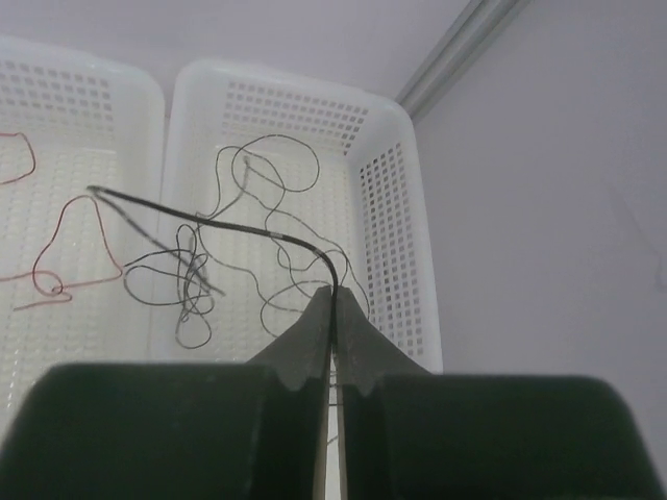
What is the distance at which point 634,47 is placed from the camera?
0.953ft

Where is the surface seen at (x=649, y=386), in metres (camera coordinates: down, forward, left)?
(0.093, 0.284, -0.223)

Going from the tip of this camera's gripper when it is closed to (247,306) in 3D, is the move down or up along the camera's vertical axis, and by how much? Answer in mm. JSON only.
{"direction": "down", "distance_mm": 39}

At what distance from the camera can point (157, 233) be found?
346 millimetres

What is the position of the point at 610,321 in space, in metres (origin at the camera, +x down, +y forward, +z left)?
(0.050, 0.308, -0.211)

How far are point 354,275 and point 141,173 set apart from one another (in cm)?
26.3

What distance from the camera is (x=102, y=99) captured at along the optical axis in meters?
0.405

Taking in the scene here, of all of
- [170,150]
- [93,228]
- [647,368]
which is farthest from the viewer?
[93,228]

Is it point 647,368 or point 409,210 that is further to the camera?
point 409,210

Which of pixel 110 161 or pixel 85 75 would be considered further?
pixel 110 161

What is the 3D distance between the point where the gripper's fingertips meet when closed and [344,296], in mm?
17

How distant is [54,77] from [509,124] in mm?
436

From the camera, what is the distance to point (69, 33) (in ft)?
1.200

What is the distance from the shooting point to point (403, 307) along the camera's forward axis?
0.447 metres

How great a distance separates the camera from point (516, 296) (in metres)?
0.389

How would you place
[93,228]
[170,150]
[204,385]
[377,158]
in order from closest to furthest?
[204,385]
[170,150]
[93,228]
[377,158]

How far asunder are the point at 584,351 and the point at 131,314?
1.203 ft

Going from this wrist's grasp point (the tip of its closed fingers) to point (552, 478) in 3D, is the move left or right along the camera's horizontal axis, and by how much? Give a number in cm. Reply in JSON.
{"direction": "right", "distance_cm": 1.7}

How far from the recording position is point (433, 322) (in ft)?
1.365

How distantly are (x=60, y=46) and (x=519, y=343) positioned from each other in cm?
51.3

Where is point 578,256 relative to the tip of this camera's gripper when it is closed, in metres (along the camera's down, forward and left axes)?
(-0.017, 0.181, -0.201)

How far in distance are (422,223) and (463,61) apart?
0.184 m

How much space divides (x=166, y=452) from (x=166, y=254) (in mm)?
338

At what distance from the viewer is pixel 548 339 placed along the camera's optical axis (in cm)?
35.7

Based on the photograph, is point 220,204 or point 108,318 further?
point 220,204

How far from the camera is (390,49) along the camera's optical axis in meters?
0.440

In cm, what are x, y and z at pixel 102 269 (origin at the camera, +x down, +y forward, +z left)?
(1.4, 40.7, 23.4)
